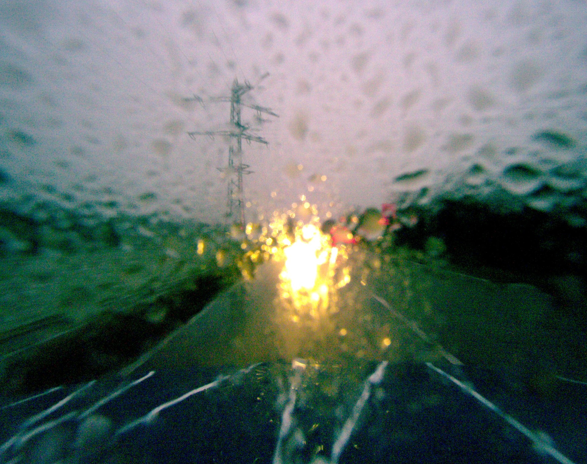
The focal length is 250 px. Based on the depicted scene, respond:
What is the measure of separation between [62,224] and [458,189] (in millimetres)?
90241

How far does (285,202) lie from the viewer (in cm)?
269

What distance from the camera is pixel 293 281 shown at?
28.7ft

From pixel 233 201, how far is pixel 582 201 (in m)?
42.0

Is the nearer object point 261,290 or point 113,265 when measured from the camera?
point 261,290

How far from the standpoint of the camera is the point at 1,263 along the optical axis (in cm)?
4033

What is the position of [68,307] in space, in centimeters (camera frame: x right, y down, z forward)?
(-1333, 449, 1521)

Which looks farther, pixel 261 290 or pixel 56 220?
pixel 56 220

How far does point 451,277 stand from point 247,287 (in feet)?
24.0

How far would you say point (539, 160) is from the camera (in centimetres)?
1522

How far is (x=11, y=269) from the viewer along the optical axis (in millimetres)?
33319

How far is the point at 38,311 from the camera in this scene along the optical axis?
48.0ft

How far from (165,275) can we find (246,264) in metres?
17.3

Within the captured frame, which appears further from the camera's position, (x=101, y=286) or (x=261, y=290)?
(x=101, y=286)

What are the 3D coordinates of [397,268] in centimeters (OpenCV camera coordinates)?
(500, 173, 1175)

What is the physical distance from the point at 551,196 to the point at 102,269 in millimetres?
43656

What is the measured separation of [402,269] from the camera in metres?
11.2

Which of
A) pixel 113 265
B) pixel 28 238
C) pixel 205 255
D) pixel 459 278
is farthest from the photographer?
pixel 28 238

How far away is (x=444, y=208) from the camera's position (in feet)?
58.7

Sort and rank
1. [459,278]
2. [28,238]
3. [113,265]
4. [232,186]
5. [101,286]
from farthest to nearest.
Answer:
[28,238] → [232,186] → [113,265] → [101,286] → [459,278]

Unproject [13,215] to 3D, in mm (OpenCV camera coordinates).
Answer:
(-65542, -3740, 60930)

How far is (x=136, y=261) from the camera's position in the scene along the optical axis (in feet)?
136

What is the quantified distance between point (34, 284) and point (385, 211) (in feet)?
104
